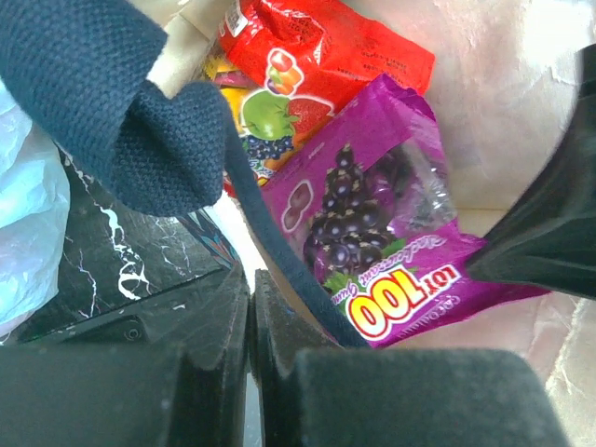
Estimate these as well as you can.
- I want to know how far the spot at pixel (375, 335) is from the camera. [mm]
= 248
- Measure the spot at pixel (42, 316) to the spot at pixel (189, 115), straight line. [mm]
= 328
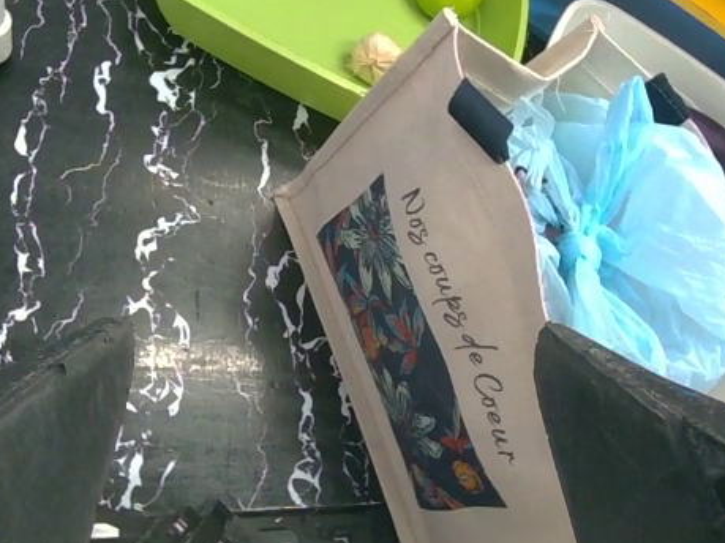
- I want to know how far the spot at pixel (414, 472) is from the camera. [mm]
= 503
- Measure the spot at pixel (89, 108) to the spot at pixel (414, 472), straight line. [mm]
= 390
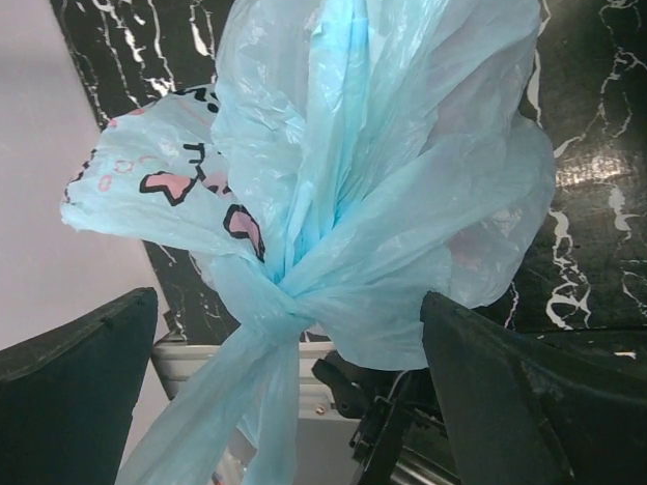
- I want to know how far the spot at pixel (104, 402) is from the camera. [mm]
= 105
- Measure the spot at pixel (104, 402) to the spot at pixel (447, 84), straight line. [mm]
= 144
